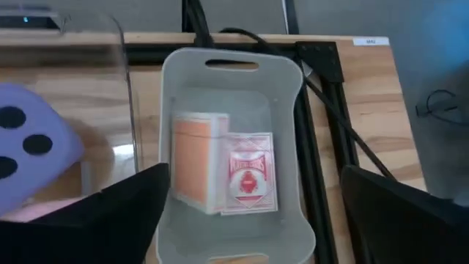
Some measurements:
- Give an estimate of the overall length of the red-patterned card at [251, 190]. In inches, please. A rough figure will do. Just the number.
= 3
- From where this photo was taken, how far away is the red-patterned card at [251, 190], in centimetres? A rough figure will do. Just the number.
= 26
